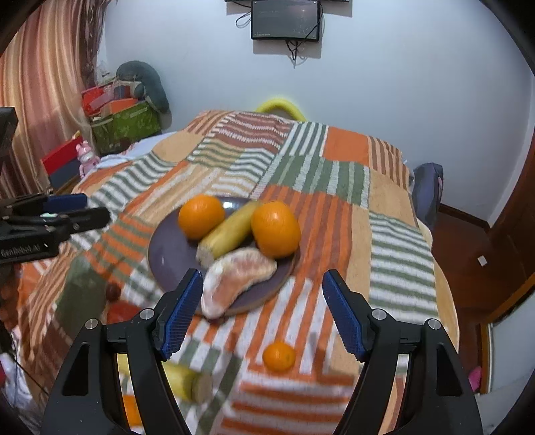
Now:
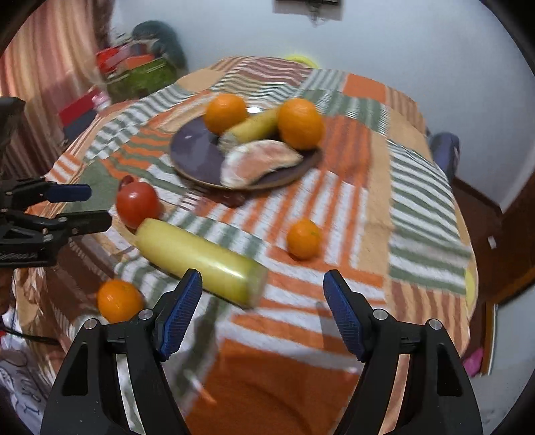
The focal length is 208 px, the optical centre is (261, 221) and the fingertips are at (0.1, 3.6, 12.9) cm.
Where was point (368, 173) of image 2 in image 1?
[347, 270]
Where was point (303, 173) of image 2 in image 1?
[280, 286]
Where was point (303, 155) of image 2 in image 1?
[278, 263]
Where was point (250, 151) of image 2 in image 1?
[226, 271]
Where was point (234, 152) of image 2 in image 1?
[210, 274]
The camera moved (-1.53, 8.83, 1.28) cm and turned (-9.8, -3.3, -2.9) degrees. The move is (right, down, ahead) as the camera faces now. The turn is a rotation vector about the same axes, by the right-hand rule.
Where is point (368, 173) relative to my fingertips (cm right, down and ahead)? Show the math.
Same point in image 1: (347, 270)
Lens distortion: too large to triangulate
Estimated depth ≈ 23.7 cm
Right of the camera ≈ 13.8 cm
Down from the camera ≈ -6.2 cm
Offset = (right, down, depth) - fingertips = (13.8, -6.2, 23.7) - (0.1, 3.6, 12.9) = (13.7, -9.8, 10.8) cm
Between the fingers? no
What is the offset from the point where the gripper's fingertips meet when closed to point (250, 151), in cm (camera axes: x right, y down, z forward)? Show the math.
Same point in image 1: (226, 271)
Lens distortion: small
With the camera's turn undone = (226, 271) rotated by (9.8, 3.3, 2.9) degrees = (237, 233)
Shift in y = 233 - 151 = 82 px
Pixels from centre = 233 - 221 = 12 px
Depth = (focal length · move down - pixels from centre · move ahead) / shift = (208 · 8.83 - 12 · 1.28) / 82 = (1836.64 - 15.36) / 82 = 1821.28 / 82 = 22.2 cm
Right of the camera ≈ -1.2 cm
Down from the camera ≈ -7.8 cm
Offset = (right, down, depth) - fingertips = (-1.2, -7.8, 22.2) - (0.1, 3.6, 12.9) = (-1.3, -11.4, 9.3) cm
Between the fingers? no
